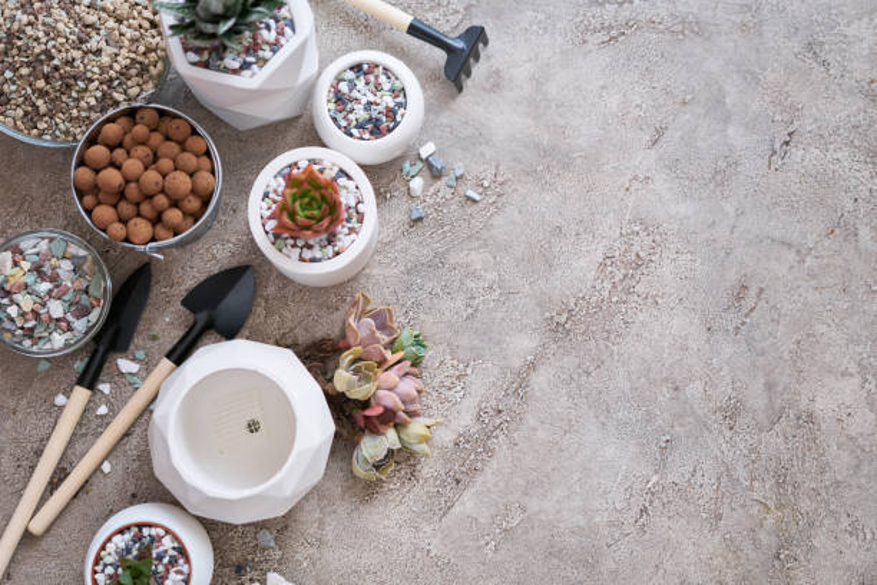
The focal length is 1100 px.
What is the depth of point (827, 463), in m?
0.70
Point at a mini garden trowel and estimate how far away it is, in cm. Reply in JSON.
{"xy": [208, 311], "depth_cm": 66.7}
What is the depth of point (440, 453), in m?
0.68
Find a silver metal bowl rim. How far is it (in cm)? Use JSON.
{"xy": [175, 238], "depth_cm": 62.1}
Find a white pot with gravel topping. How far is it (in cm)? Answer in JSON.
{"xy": [327, 245], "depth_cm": 63.4}
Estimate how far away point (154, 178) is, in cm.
61.7
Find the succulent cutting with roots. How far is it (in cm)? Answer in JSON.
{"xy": [381, 387], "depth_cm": 64.8}
